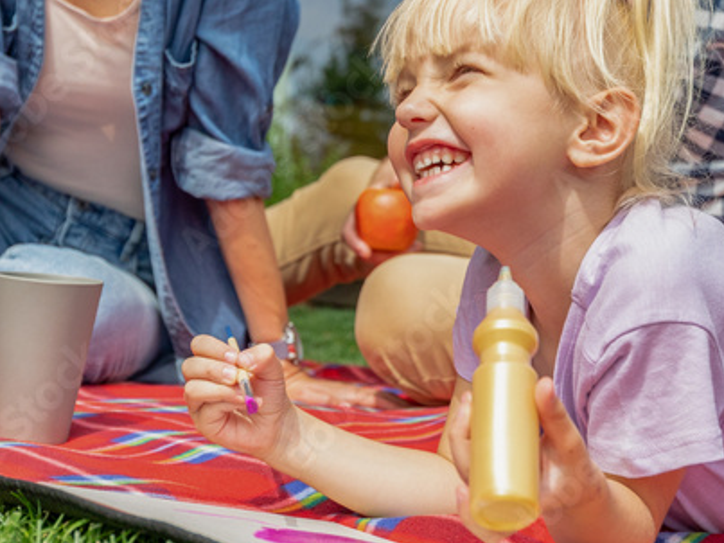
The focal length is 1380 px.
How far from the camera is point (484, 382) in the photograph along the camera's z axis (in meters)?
1.22

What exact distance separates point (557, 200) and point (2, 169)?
153cm

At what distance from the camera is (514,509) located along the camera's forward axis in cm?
118

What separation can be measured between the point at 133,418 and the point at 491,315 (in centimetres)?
120

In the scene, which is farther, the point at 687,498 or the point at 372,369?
the point at 372,369

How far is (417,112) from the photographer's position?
153 cm

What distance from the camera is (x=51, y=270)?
259 centimetres

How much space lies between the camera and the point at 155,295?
2.82 meters

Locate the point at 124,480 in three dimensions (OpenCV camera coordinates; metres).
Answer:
(-0.30, 0.26, 1.80)

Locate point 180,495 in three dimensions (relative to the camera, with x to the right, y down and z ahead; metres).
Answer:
(-0.23, 0.28, 1.79)

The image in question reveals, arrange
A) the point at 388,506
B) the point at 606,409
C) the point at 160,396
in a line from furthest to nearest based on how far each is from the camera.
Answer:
1. the point at 160,396
2. the point at 388,506
3. the point at 606,409

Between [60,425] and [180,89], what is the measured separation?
0.85 metres

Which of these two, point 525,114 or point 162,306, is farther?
point 162,306

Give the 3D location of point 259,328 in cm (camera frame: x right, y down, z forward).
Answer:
(-20, 11, 273)

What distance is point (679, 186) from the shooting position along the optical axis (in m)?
1.62

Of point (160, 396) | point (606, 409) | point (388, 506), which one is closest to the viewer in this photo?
point (606, 409)

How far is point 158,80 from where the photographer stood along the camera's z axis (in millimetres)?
2619

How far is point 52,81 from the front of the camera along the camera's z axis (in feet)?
8.75

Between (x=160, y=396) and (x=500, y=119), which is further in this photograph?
(x=160, y=396)

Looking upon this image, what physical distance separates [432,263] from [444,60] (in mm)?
1200

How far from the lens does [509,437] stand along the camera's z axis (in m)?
1.18

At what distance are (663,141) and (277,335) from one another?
4.27 feet

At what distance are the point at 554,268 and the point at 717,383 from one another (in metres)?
0.23
